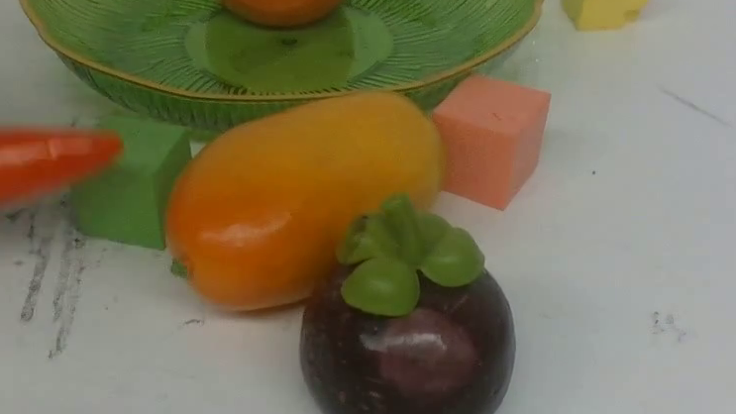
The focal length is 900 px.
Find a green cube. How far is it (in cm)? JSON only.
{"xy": [125, 197], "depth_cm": 32.9}
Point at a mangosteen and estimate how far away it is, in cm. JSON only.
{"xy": [406, 364], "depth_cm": 23.9}
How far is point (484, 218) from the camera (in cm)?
35.7
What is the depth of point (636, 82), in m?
0.429
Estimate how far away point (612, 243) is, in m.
0.342
